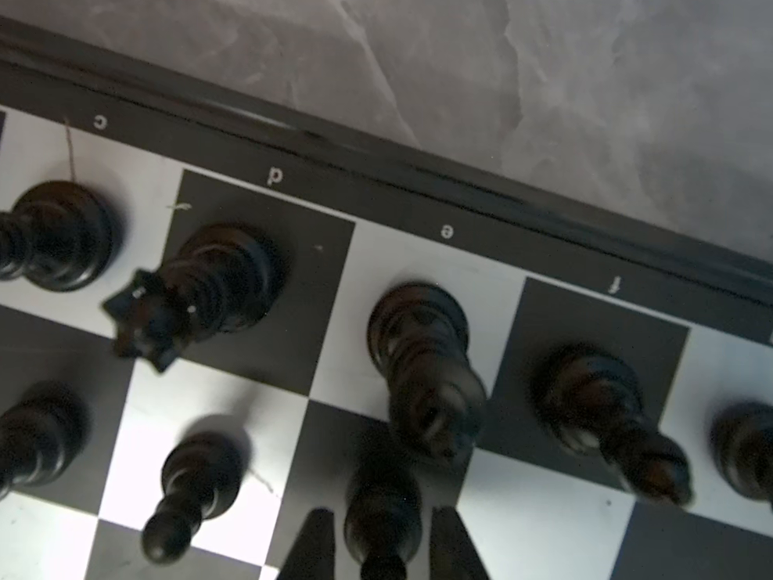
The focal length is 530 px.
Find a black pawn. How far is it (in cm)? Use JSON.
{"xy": [207, 462], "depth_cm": 10.2}
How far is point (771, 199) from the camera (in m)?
0.125
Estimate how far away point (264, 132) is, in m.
0.102
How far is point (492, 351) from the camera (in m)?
0.107
